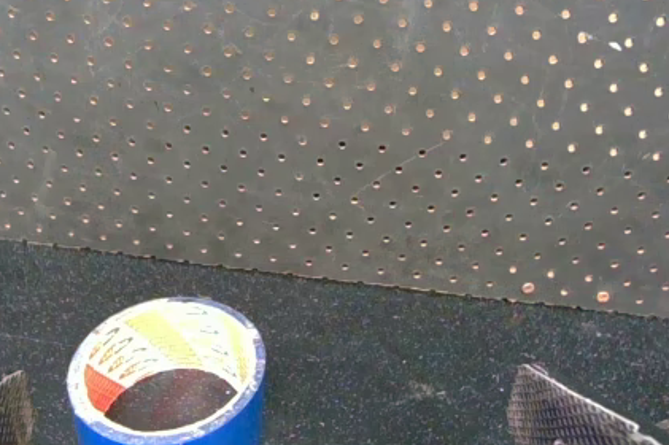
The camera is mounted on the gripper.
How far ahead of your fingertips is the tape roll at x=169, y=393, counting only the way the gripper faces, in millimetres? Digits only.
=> 133
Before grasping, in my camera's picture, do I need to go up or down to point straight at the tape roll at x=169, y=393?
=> down
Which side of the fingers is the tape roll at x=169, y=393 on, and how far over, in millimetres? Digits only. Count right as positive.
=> -60
